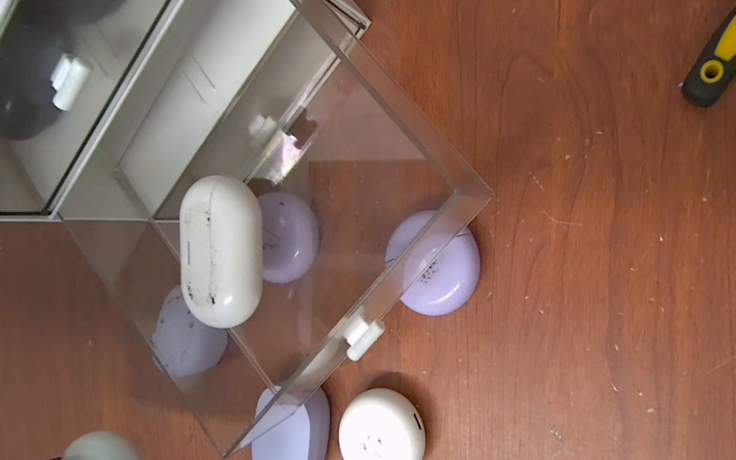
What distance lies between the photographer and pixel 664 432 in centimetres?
19.4

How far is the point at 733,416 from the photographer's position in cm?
17.9

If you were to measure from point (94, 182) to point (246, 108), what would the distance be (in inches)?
3.10

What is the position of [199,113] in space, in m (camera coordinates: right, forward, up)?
(-0.081, 0.270, 0.054)

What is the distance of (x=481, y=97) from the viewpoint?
0.793 feet

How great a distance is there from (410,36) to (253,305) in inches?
5.93

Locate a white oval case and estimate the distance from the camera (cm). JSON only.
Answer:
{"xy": [222, 250], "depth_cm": 23.2}

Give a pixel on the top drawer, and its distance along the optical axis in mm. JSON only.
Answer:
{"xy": [21, 92], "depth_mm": 205}

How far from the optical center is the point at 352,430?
0.853 feet

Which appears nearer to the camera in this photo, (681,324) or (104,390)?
(681,324)

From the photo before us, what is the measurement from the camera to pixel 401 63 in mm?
265

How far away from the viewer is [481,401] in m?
0.24

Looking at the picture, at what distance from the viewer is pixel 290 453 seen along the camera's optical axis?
27.8 cm

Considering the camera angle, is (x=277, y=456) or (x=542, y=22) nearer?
(x=542, y=22)

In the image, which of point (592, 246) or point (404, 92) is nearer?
point (592, 246)

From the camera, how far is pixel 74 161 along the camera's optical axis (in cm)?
24.1

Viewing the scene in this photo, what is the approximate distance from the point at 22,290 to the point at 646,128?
1.544 feet

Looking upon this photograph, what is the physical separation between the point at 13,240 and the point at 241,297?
0.30 metres

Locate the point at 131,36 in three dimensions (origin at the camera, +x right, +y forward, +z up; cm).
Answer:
(-8.7, 21.1, 6.8)
